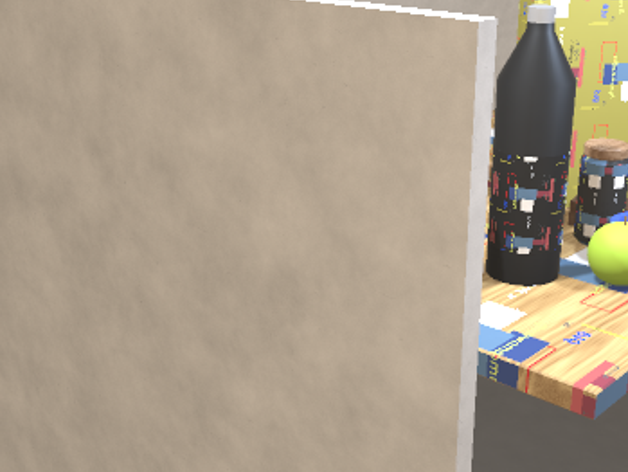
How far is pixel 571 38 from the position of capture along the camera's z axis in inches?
49.11

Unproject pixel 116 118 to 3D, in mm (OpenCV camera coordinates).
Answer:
(-174, -104, 843)

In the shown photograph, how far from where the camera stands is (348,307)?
696 mm

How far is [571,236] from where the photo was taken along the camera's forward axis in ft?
4.016

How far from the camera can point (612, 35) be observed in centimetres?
125.3

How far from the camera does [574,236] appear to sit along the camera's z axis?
1.204 metres

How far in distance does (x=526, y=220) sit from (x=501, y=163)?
0.071 metres

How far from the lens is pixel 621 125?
51.21 inches

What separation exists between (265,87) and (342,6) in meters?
0.101

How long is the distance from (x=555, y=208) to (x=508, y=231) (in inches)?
2.32

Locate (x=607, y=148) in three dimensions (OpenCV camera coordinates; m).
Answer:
(0.363, -0.109, 1.141)

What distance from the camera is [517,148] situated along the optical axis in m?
1.025

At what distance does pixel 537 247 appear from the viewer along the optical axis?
1058 millimetres

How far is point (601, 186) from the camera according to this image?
1.152 meters

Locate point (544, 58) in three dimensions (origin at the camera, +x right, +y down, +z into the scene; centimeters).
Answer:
(24.7, -19.1, 99.7)
